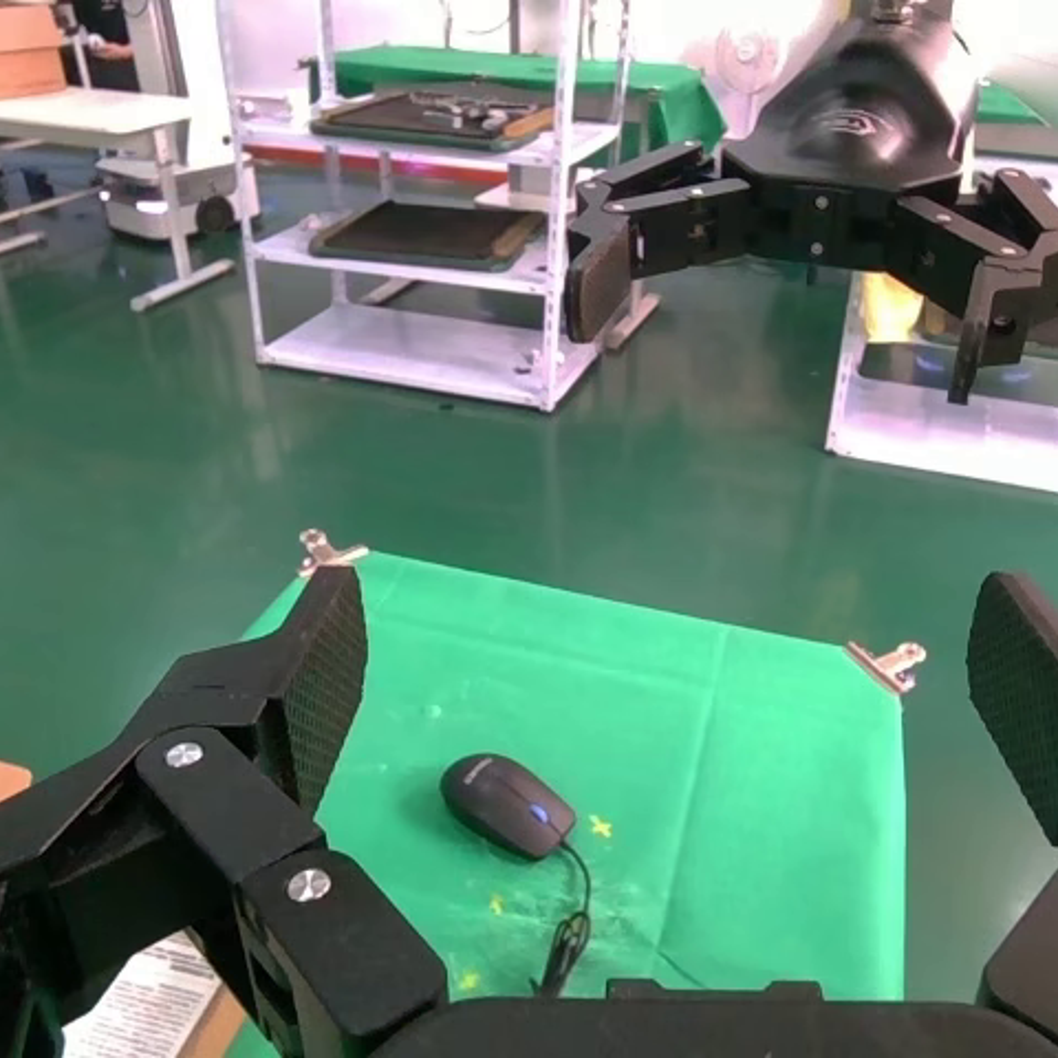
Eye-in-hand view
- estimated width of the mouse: 5cm
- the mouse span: 10cm
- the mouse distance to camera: 65cm
